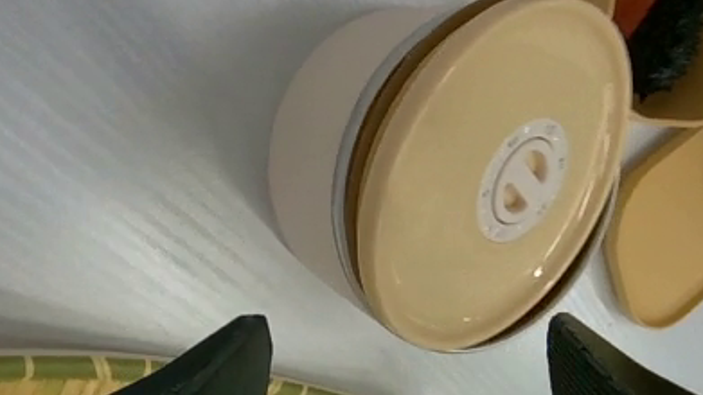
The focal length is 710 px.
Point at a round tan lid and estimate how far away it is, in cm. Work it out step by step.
Position in the image: (493, 164)
Opposite edges: (406, 339), (576, 0)
Size in pixels = √((576 - 406)² + (339 - 0)²) = 379 px
Physical size ≈ 11.0 cm
Depth = focal length × physical size / size in pixels = 710 × 11.0 / 379 = 20.6 cm
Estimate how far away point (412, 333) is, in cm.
21.4
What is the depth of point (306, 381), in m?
0.285
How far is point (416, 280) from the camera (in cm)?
20.9
